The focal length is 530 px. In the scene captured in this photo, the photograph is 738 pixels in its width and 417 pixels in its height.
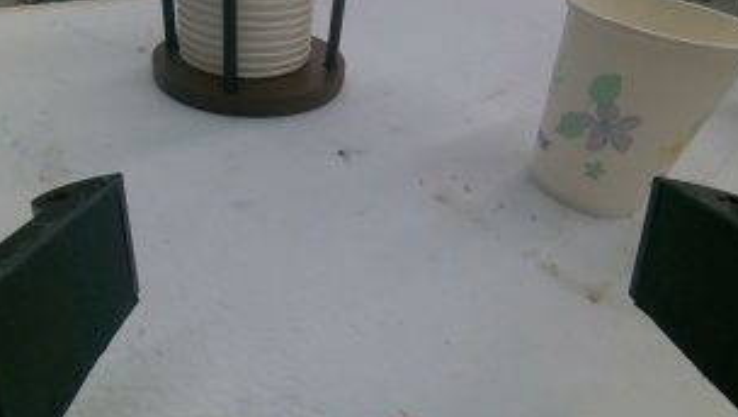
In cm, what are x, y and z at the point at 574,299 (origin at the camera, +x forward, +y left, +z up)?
(18.7, -7.0, -3.1)

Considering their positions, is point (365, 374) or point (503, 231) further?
point (503, 231)

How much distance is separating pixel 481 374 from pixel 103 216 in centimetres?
11.4

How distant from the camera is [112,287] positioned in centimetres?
8.5

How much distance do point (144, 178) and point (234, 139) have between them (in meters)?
0.048

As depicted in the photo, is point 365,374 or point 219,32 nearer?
point 365,374

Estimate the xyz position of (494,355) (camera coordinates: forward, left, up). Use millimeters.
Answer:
(160, -37, -43)

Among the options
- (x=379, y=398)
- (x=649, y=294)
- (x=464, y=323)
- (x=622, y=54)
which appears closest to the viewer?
(x=649, y=294)

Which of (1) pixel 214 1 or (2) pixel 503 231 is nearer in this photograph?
(2) pixel 503 231

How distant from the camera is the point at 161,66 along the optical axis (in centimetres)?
26.3

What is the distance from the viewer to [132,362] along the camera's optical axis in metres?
0.135

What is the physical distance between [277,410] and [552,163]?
6.35 inches

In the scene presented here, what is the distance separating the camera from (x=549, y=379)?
0.516ft

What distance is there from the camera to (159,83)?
0.854 ft

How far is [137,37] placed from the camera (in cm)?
31.5

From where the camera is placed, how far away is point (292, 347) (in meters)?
0.149

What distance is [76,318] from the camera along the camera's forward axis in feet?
0.237

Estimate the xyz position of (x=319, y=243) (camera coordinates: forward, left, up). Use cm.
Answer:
(18.8, 1.8, -1.2)

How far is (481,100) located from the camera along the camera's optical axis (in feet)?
1.044

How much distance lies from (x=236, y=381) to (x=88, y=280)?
0.071 meters

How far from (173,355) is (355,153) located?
0.428 feet

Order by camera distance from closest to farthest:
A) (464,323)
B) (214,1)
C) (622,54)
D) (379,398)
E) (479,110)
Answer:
1. (379,398)
2. (464,323)
3. (622,54)
4. (214,1)
5. (479,110)

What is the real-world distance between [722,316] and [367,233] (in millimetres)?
127
